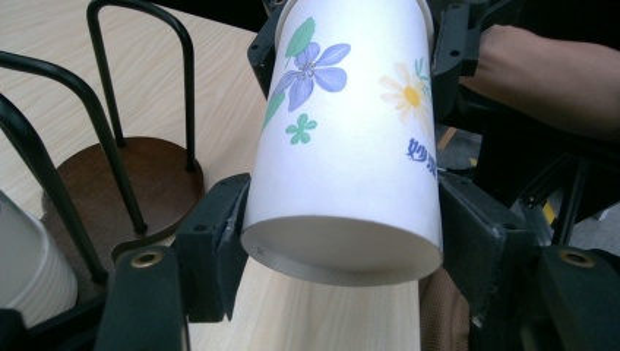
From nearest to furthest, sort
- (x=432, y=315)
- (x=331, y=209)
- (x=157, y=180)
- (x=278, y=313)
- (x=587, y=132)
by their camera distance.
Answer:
(x=331, y=209) → (x=278, y=313) → (x=157, y=180) → (x=432, y=315) → (x=587, y=132)

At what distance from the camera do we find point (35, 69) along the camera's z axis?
0.418 feet

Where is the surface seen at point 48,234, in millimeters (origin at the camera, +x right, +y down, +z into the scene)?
(-129, 29, 155)

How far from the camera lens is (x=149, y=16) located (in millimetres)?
467

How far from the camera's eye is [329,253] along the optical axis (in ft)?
0.26

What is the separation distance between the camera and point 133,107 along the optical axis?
0.32 m

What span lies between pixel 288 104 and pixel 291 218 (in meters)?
0.03

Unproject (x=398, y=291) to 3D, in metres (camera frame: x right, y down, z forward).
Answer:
(0.065, 0.085, 0.232)

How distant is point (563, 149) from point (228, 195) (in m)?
0.43

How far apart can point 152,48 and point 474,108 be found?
15.78 inches

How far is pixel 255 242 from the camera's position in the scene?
0.08 metres

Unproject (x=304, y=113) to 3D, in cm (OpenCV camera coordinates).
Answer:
(-0.1, -1.4, 7.4)

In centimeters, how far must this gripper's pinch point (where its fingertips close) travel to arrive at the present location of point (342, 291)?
13.4

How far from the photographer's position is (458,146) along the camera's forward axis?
5.325ft

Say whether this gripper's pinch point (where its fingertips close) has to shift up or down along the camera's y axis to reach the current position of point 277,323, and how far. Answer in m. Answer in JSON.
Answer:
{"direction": "down", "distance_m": 0.086}

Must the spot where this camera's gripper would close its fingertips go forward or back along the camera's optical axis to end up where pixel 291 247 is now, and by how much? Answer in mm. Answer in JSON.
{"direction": "back", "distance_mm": 35}

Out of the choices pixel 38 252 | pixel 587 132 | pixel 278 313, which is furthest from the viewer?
pixel 587 132

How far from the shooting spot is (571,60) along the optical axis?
276 mm

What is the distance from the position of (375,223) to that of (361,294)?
0.18m

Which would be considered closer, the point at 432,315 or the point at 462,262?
the point at 462,262

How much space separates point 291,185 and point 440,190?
4.0cm

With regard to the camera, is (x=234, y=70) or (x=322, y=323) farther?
(x=234, y=70)

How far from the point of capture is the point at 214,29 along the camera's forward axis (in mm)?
479

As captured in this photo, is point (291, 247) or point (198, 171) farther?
point (198, 171)

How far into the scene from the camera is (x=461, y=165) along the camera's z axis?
4.948 ft

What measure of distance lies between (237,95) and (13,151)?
206 millimetres

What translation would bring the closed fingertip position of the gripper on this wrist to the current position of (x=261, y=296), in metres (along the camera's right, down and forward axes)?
(-0.042, 0.073, 0.097)
